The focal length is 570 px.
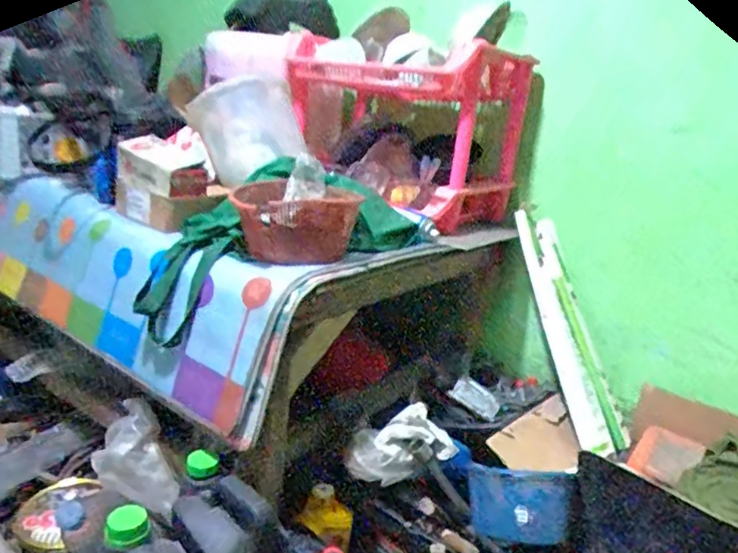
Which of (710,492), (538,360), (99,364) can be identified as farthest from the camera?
(538,360)

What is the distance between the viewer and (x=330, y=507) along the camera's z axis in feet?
3.058

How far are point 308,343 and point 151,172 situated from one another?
476mm

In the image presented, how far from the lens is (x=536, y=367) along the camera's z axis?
1.314 meters

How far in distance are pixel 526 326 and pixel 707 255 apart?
0.403 meters

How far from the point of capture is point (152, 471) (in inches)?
36.11

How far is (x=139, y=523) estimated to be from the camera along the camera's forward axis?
69.9 centimetres

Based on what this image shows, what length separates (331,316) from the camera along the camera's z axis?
823 millimetres

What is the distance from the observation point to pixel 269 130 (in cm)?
113.1

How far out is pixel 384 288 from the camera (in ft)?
3.018

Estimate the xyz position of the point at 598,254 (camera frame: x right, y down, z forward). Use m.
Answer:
(0.458, -0.045, 1.139)

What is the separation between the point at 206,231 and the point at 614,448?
876 millimetres

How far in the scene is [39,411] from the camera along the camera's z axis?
1.288m

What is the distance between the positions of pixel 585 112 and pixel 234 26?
28.45 inches

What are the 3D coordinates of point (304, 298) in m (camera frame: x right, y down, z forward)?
(-0.085, 0.029, 0.760)

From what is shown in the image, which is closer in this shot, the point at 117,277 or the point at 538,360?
the point at 117,277

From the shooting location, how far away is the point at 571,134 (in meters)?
1.180

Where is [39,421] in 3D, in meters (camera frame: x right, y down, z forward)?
(-0.729, 0.321, 1.262)

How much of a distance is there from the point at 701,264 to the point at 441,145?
52.4cm

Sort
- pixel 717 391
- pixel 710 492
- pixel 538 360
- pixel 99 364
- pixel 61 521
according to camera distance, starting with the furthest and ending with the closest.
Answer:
pixel 538 360
pixel 99 364
pixel 717 391
pixel 710 492
pixel 61 521

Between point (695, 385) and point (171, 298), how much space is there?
955 millimetres

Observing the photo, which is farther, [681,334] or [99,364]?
[99,364]

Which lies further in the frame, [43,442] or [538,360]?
[538,360]
